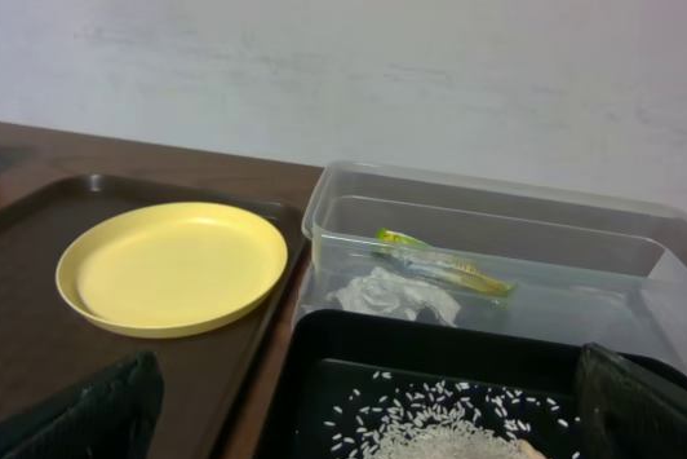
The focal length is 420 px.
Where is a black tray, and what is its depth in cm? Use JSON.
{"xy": [350, 344], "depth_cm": 30.5}
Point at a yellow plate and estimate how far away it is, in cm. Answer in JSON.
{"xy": [172, 269], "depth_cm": 37.6}
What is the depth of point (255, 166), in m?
0.59
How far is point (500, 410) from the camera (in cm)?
28.6
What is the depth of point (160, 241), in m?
0.41
